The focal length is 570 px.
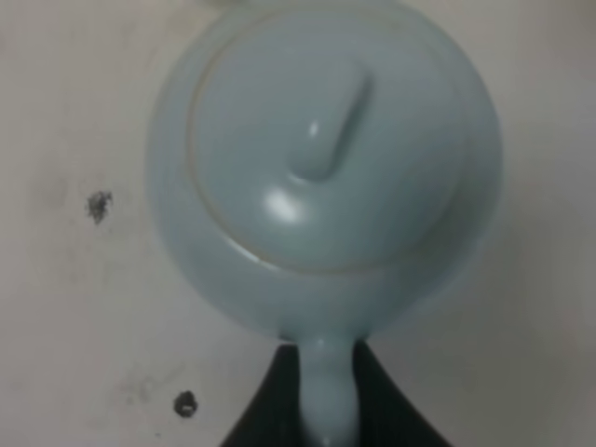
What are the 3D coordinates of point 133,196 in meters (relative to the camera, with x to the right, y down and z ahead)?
(-0.066, -0.011, 0.224)

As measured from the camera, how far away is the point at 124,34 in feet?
0.734

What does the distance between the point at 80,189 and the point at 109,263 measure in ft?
0.100

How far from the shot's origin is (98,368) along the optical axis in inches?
8.83

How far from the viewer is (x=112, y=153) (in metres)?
0.223

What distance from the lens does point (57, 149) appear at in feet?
0.715

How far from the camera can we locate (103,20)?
222 millimetres

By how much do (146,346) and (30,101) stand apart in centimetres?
10.4

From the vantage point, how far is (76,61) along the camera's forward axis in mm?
220

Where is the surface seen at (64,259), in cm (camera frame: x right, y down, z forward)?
(-9.1, 1.3, 22.0)

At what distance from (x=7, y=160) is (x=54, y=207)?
23mm

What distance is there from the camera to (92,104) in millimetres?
221

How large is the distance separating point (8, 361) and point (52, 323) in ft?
0.069

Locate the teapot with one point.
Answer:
(326,168)

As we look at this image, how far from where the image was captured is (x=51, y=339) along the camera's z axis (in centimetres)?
22.1
